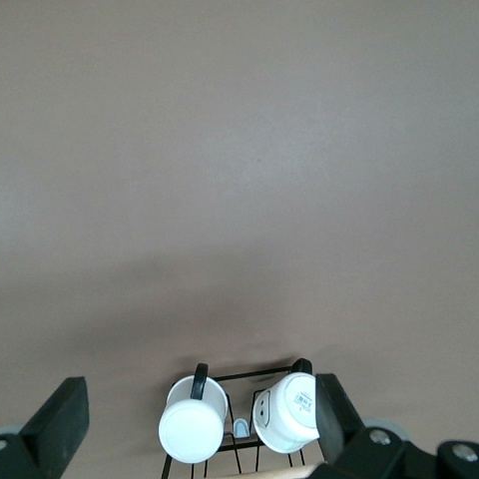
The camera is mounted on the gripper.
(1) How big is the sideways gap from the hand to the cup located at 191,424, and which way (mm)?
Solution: About 36 millimetres left, I think.
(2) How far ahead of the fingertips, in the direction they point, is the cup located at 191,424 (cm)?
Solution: About 32.7 centimetres along the axis.
